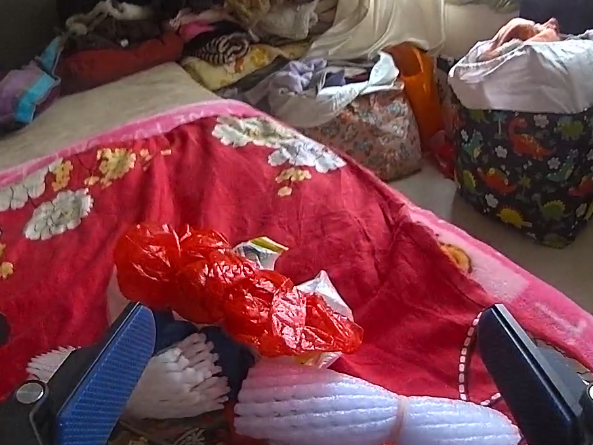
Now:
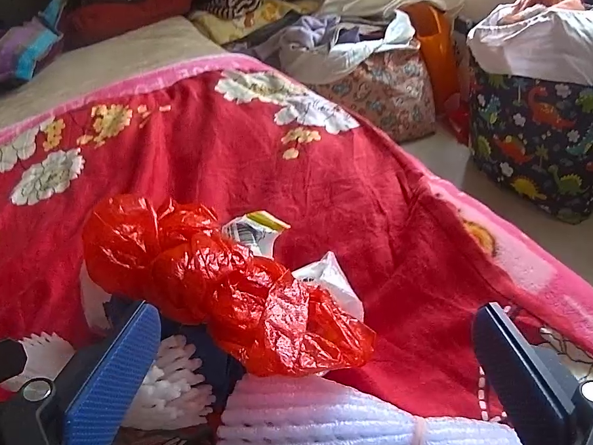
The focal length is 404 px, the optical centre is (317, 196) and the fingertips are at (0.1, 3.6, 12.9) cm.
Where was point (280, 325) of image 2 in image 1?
[285, 318]
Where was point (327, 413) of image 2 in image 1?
[324, 389]
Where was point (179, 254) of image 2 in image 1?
[200, 266]
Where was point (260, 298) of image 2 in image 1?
[266, 302]
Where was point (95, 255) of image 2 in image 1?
[125, 271]
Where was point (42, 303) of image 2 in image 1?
[65, 323]
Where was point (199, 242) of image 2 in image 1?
[216, 257]
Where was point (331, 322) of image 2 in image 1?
[325, 319]
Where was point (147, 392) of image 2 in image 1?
[176, 379]
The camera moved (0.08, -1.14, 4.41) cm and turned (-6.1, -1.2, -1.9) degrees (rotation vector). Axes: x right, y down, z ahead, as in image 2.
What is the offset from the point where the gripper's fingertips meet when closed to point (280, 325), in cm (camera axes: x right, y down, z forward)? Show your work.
In image 1: (285, 318)
Lens distortion: small
With the camera's turn undone = (285, 318) rotated by (6.1, 1.2, 1.9) degrees = (291, 271)
Shift in y = 271 - 325 = -54 px
Pixels from centre = 271 - 196 = 75 px
Depth = (focal length * move down - pixels from centre * move ahead) / shift = (404 * (-1.14) - 75 * 4.41) / (-54) = (-460.56 - 330.75) / (-54) = -791.31 / (-54) = 14.7 cm
Right of the camera ≈ -1.4 cm
Down from the camera ≈ 4.9 cm
From the fingertips = (right, down, depth) - fingertips = (-1.4, 4.9, 14.7) - (0.1, 3.6, 12.9) = (-1.5, 1.3, 1.8) cm
Would the fingertips close on that exact spot? maybe
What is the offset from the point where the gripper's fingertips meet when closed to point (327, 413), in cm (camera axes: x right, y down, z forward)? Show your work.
In image 1: (324, 389)
Lens distortion: significant, but it mostly cancels in the depth
With the camera's turn undone = (324, 389) rotated by (6.1, 1.2, 1.9) degrees = (327, 339)
Shift in y = 339 - 413 = -74 px
Pixels from centre = 339 - 196 = 143 px
Depth = (focal length * move down - pixels from centre * move ahead) / shift = (404 * (-1.14) - 143 * 4.41) / (-74) = (-460.56 - 630.63) / (-74) = -1091.19 / (-74) = 14.7 cm
Right of the camera ≈ 0.4 cm
Down from the camera ≈ 8.8 cm
From the fingertips = (right, down, depth) - fingertips = (0.4, 8.8, 14.7) - (0.1, 3.6, 12.9) = (0.3, 5.2, 1.8) cm
Would the fingertips close on that exact spot? no
